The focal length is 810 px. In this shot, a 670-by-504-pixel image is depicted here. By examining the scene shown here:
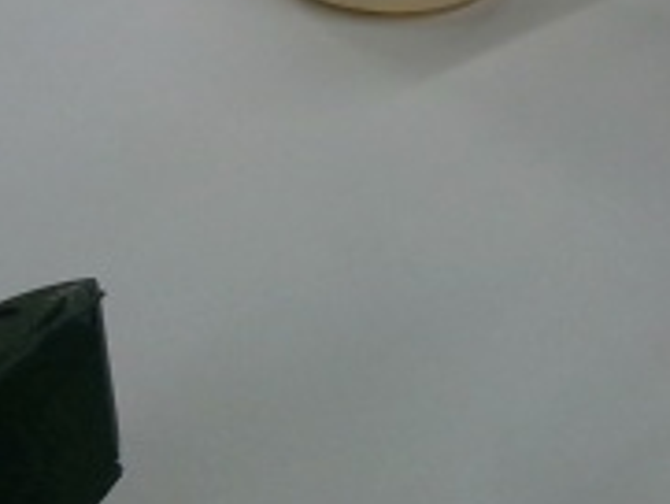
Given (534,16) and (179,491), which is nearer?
(179,491)

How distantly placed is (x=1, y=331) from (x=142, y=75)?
0.210m

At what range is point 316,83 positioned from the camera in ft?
0.891

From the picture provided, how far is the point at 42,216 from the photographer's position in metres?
0.226

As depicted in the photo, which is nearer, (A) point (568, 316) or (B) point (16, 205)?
(A) point (568, 316)

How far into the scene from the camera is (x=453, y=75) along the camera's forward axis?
0.894 ft

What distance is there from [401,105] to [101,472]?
7.60 inches

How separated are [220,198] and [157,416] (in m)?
0.073

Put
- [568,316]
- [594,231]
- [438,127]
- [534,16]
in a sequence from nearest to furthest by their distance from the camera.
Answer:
[568,316], [594,231], [438,127], [534,16]

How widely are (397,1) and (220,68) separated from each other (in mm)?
69

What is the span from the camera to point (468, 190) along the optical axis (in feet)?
0.755

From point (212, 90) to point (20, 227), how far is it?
7.8cm

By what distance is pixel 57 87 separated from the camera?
10.74 inches

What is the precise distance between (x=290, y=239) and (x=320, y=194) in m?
0.019

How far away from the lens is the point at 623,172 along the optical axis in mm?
234

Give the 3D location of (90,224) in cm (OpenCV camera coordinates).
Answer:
(-6.4, -0.7, 22.3)

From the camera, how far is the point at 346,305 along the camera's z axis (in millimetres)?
200

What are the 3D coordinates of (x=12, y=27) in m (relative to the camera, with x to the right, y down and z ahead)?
(-0.114, -0.080, 0.301)

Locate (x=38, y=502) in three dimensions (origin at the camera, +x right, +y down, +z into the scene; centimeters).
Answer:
(-2.7, 2.3, 7.8)

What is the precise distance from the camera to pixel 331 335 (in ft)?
0.635

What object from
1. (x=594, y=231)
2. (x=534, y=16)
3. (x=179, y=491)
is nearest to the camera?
(x=179, y=491)

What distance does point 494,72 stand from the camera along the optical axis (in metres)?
0.275

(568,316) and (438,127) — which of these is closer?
(568,316)
